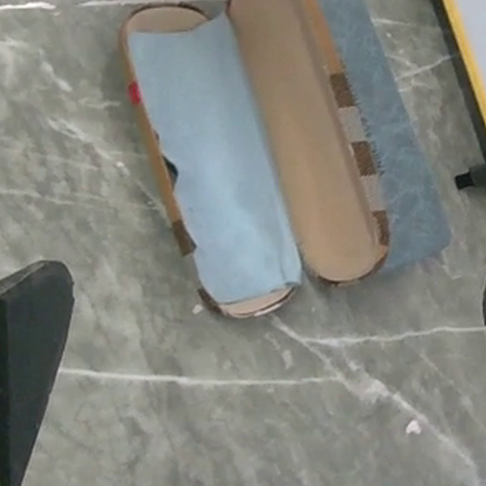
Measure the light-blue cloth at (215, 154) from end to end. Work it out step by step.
Actual span ≈ 13.8 cm
Edge pixels: (177, 33), (260, 294)
Span in pixels = √((260 - 177)² + (294 - 33)²) = 274 px
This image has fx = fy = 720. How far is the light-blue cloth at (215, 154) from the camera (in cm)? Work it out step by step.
Distance = focal length × actual span / span in pixels = 720 × 13.8 / 274 = 36.3 cm
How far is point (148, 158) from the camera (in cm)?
34.3
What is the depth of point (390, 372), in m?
0.398
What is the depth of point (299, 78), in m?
0.363
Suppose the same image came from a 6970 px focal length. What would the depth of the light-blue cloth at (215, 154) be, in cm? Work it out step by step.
Distance = focal length × actual span / span in pixels = 6970 × 13.8 / 274 = 351.0 cm
